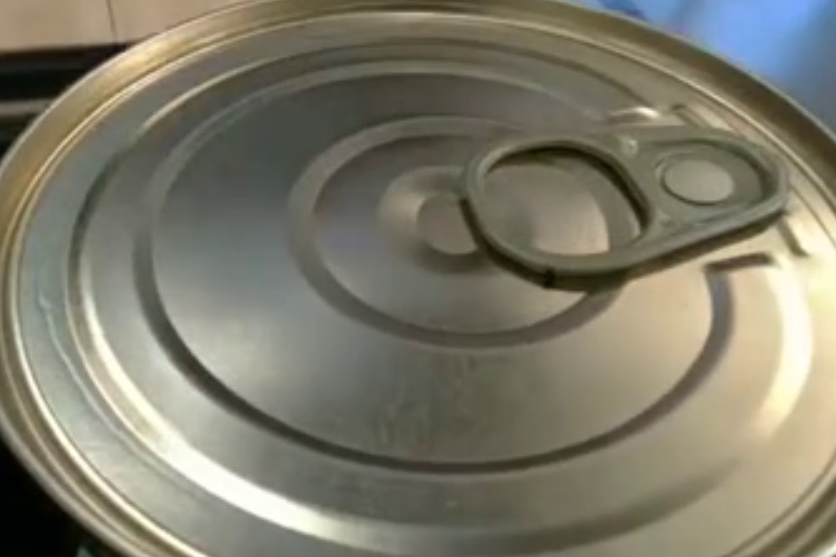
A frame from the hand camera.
vertical TCP jog to the tin seen at column 453, row 332 in wrist frame = up by 2.2 cm
